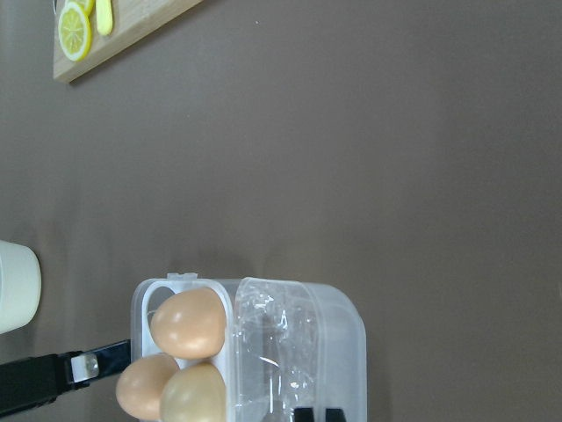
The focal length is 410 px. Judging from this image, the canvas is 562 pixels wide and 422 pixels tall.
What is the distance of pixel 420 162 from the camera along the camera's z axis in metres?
0.218

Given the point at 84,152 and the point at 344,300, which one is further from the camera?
the point at 84,152

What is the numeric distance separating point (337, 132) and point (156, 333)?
165 millimetres

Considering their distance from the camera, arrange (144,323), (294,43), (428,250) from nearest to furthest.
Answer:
(428,250)
(294,43)
(144,323)

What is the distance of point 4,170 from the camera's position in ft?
1.960

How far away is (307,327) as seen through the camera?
218 millimetres

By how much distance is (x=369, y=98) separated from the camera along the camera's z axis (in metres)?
0.239

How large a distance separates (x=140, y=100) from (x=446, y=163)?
29.4 centimetres

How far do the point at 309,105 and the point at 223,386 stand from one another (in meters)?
0.183

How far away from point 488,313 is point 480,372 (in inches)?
1.11

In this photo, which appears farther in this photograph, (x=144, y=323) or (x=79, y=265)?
(x=79, y=265)

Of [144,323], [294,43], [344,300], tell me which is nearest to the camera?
[344,300]

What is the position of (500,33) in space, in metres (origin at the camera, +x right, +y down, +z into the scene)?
(0.107, -0.086, 0.197)

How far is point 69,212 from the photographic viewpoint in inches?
18.11

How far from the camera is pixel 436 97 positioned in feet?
0.704

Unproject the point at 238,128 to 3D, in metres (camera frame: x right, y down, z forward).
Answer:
(-0.033, -0.060, 0.304)

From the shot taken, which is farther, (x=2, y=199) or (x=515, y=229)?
(x=2, y=199)

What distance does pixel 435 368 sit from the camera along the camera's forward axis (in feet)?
0.673

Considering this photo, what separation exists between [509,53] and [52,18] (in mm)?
559

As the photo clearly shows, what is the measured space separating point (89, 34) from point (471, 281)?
41.8cm

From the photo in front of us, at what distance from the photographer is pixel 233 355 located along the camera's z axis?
239 millimetres

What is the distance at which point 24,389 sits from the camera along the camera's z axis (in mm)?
260

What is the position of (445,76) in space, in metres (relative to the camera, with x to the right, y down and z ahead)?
(0.086, -0.069, 0.212)
